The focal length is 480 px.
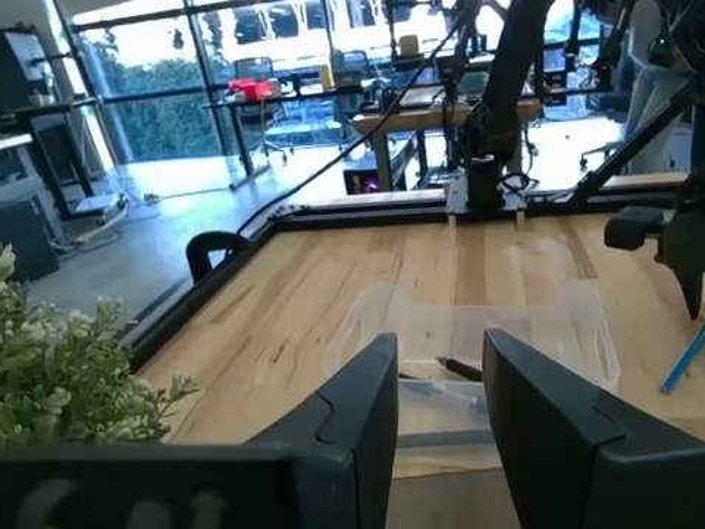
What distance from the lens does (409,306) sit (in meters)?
0.550

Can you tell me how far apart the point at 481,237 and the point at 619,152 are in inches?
9.57

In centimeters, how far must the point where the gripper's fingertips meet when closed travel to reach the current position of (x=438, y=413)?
29.8

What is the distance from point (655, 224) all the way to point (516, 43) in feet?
0.981

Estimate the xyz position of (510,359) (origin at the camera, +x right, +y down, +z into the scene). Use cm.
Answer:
(2.9, 1.7, 8.5)

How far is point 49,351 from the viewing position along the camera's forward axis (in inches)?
8.21

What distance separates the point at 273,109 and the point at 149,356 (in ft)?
13.379

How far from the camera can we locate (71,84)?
4211 millimetres

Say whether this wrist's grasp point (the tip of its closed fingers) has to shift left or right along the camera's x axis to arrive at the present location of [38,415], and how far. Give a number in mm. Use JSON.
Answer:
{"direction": "left", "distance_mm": 142}

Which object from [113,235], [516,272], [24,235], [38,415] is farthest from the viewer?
[113,235]

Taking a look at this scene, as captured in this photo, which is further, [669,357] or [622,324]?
[622,324]

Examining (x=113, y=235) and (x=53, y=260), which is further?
(x=113, y=235)

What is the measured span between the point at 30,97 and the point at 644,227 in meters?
4.663

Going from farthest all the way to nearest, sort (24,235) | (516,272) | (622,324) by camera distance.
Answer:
(24,235) → (516,272) → (622,324)

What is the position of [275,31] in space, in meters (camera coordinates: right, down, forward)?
(-0.642, -1.972, 4.101)

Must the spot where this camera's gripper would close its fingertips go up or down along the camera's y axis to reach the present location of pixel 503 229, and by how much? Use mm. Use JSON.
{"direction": "up", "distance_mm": 73}

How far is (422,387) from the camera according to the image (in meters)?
0.407

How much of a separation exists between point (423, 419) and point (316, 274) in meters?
0.328

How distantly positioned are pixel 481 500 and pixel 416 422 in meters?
0.087

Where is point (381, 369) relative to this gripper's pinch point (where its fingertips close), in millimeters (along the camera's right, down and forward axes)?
(-15, -2, -25)

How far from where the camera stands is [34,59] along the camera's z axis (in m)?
3.997

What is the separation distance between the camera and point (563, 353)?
16.78 inches

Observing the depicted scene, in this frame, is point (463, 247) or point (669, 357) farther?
point (463, 247)

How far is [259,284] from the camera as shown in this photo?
66.5cm

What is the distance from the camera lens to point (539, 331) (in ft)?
1.520

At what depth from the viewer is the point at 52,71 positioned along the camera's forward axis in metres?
4.017

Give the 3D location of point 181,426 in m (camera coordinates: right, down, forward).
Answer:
(-0.147, 0.141, 0.424)
